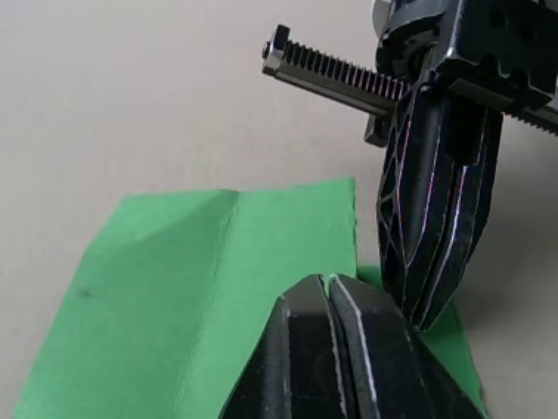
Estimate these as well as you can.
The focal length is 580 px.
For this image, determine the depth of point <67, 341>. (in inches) Point <67, 341> sits 6.2 inches from the camera.
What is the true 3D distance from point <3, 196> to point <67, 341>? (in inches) The 3D distance between point <3, 196> and point <67, 341> comes to 2.8 inches.
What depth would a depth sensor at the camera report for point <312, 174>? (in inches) From where the picture was taken, point <312, 174> is about 9.1 inches away.
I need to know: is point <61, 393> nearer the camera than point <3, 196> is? yep
